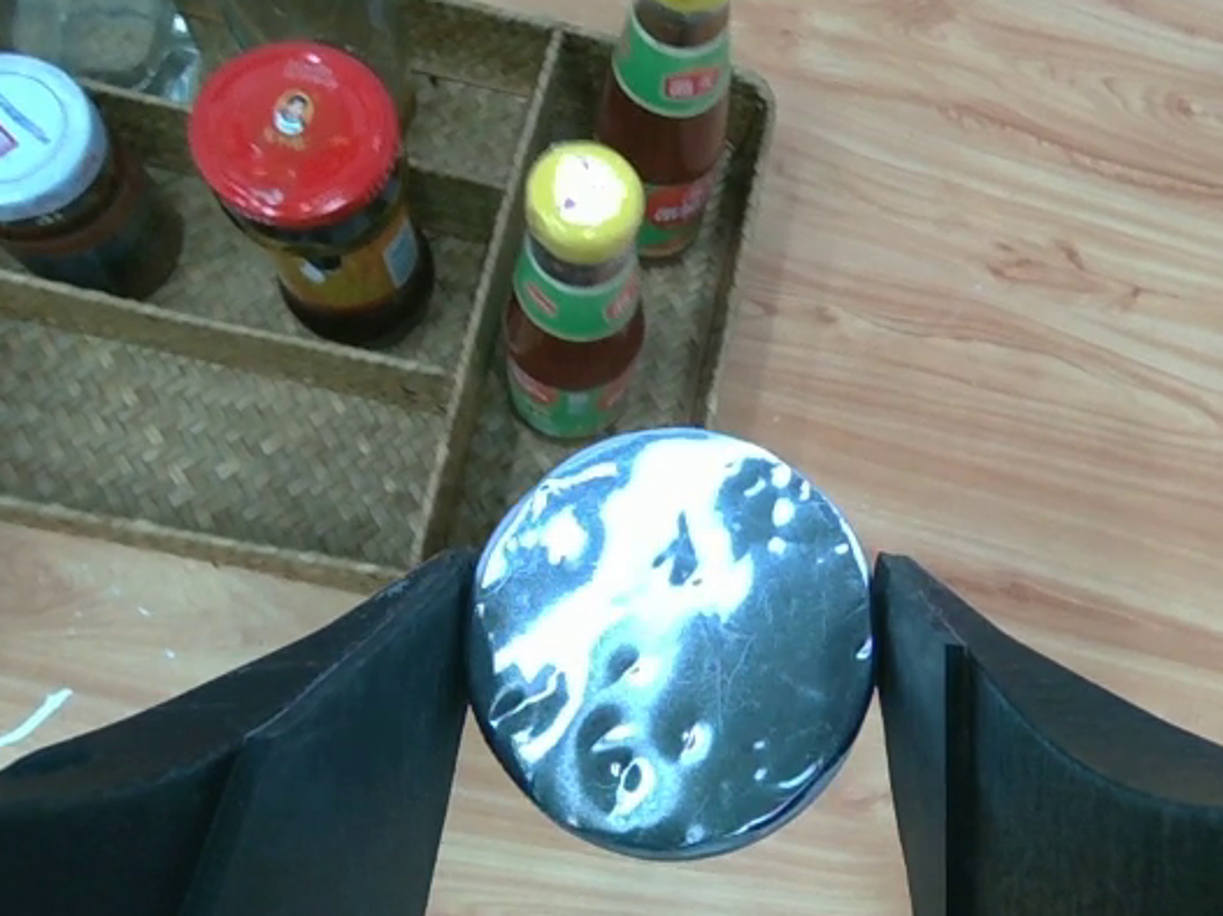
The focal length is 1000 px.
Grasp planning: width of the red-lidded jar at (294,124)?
The red-lidded jar at (294,124): about 6 centimeters.
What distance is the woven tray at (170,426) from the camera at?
It's 43 centimeters away.
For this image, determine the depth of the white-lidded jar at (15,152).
Depth: 35 centimeters.
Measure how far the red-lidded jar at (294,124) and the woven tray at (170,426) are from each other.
The distance is about 17 centimeters.
